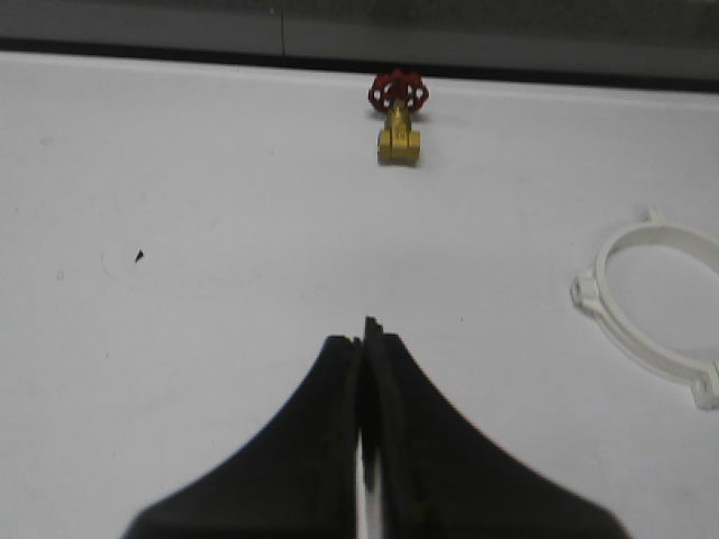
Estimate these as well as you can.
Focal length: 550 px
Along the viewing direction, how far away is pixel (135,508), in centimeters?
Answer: From where the picture was taken, pixel (135,508) is about 29.0 cm away.
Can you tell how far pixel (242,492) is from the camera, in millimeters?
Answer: In this image, the depth of pixel (242,492) is roughly 64 mm.
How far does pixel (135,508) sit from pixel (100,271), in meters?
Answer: Pixel (100,271) and pixel (135,508) are 0.163 m apart.
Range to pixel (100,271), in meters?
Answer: The z-distance from the camera to pixel (100,271) is 0.382 m.
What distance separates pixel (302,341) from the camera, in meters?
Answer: Pixel (302,341) is at a depth of 0.358 m.
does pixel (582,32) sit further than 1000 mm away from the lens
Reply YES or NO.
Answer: NO
